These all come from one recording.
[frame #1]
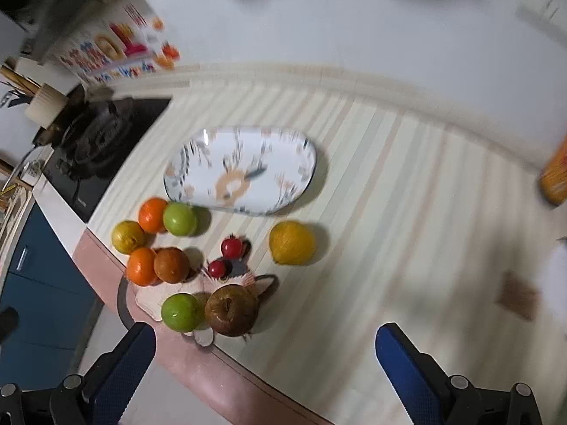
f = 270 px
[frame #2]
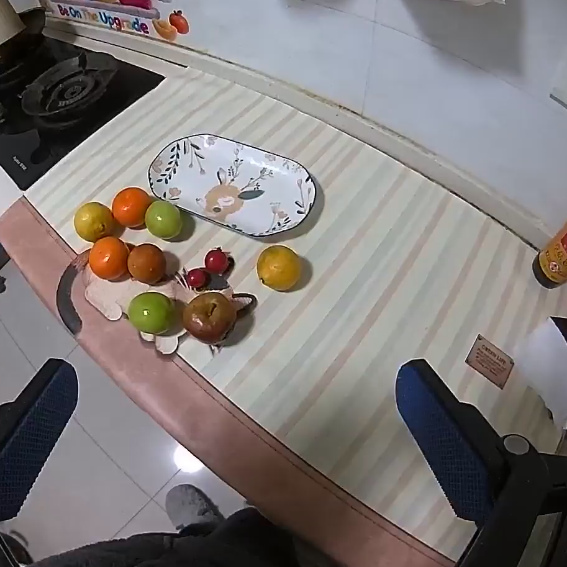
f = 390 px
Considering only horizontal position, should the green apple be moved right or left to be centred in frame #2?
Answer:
right
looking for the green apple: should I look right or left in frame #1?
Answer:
left
